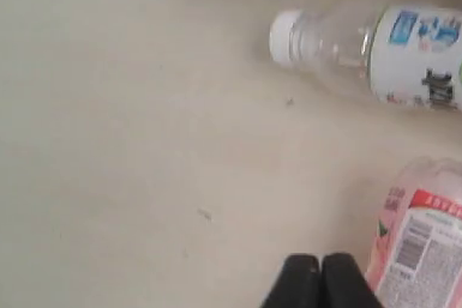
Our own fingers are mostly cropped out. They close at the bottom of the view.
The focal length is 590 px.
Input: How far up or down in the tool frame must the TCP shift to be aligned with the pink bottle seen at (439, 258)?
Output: Move 8.3 cm down.
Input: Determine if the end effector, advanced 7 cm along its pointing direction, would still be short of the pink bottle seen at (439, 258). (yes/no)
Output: Yes.
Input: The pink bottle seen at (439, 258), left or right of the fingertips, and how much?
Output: About 6.0 cm right.
